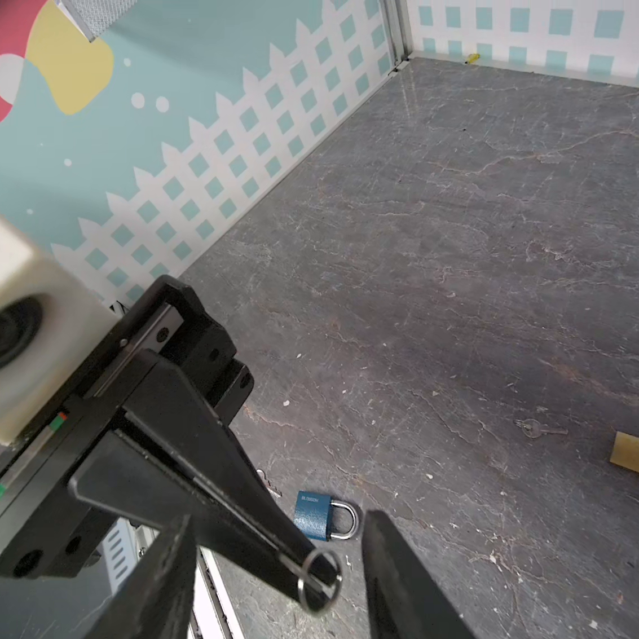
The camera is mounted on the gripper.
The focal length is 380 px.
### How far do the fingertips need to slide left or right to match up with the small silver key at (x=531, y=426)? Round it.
Right: 0.22 meters.

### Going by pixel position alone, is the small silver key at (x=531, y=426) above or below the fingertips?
Above.

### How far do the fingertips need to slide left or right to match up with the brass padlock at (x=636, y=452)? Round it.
Right: 0.27 meters.

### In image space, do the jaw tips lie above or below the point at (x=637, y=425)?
Below.

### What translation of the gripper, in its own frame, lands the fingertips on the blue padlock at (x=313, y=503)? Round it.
Right: 0.04 meters, down: 0.22 meters, forward: 0.19 meters.

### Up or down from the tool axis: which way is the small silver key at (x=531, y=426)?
Down.

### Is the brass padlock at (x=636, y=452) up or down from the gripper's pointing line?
Down.

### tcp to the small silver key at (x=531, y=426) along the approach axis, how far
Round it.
0.19 meters.

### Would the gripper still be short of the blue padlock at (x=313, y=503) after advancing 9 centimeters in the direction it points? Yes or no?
Yes.

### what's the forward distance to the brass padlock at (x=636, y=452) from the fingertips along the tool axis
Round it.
0.15 meters.

